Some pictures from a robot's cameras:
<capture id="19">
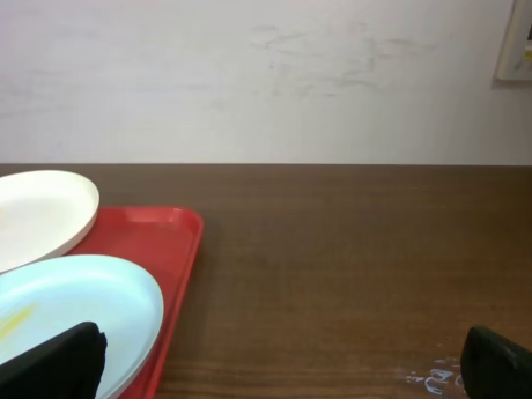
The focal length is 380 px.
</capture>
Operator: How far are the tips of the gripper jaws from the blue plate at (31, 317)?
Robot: About 31.7 cm.
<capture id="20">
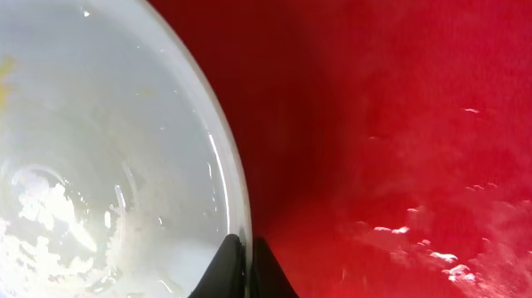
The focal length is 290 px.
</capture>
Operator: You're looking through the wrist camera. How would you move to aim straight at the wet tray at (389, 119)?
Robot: Right 4.4 cm and up 4.2 cm.
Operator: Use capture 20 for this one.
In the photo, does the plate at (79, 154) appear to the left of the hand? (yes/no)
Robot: Yes.
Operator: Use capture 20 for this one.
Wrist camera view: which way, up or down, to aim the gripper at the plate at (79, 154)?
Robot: Up.
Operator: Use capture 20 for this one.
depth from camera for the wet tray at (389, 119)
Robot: About 8.7 cm.
